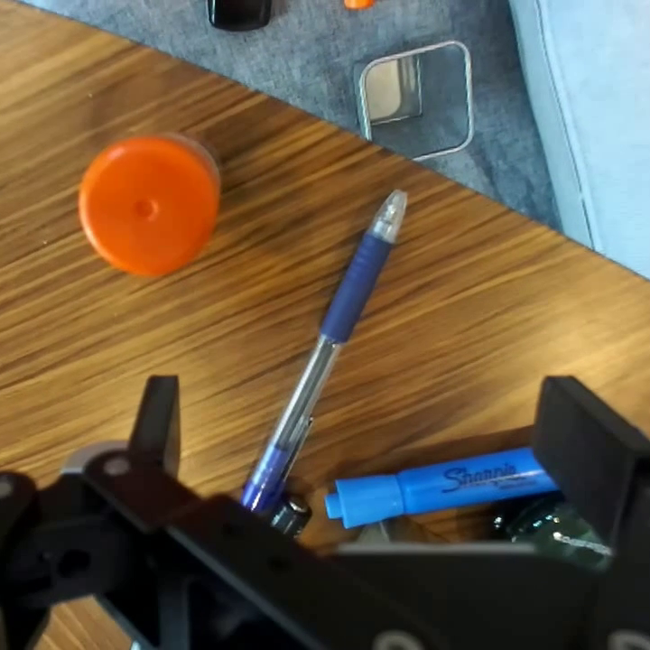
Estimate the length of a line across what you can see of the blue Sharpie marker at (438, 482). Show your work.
Physical size ≈ 1.6 cm
Edge pixels: (435, 465), (443, 508)
Apparent size = √((443 − 435)² + (508 − 465)²) = 44 px
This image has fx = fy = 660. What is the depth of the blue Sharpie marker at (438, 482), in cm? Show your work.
Distance from the camera = focal length × physical size ÷ apparent size = 660 × 1.6 ÷ 44 = 24.0 cm
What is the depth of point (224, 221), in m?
0.23
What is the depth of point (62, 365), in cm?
24.6
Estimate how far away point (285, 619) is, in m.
0.07
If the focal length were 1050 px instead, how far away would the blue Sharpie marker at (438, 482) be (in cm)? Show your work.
Distance from the camera = focal length × physical size ÷ apparent size = 1050 × 1.6 ÷ 44 = 38.2 cm
